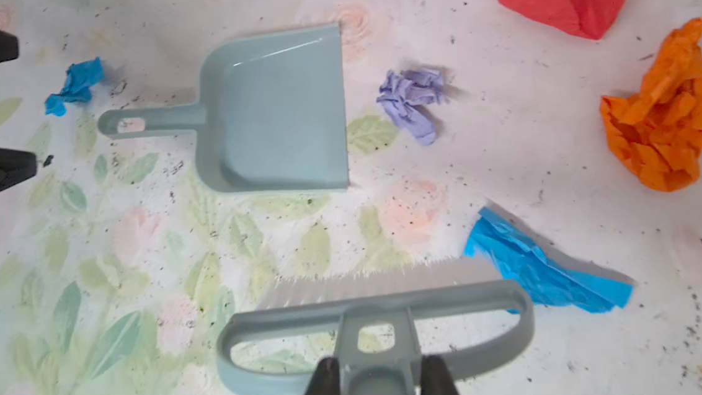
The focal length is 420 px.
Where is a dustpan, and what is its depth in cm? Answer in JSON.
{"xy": [266, 119], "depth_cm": 33.6}
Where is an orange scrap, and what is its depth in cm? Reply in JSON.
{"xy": [659, 124], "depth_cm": 25.5}
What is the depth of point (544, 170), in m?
0.282
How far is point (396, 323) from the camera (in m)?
0.110
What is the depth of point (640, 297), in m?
0.252
